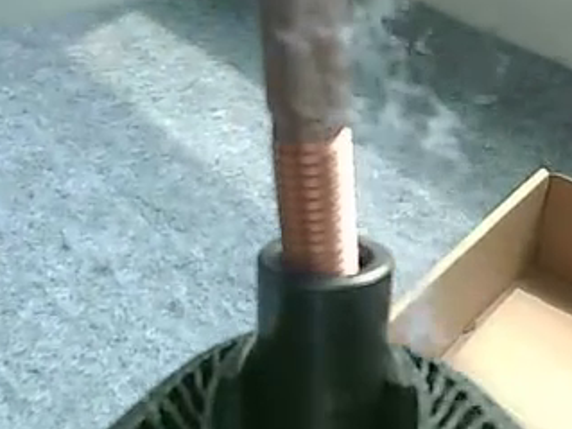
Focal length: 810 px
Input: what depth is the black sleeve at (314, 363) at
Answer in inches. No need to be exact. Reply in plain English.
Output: The black sleeve at (314, 363) lies at roughly 4 inches from the camera.
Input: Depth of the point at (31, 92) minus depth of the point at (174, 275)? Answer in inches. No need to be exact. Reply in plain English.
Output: The distance from the camera to the point at (31, 92) exceeds that to the point at (174, 275) by 5 inches.
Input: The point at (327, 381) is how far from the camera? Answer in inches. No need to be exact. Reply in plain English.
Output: The distance from the camera to the point at (327, 381) is 4 inches.
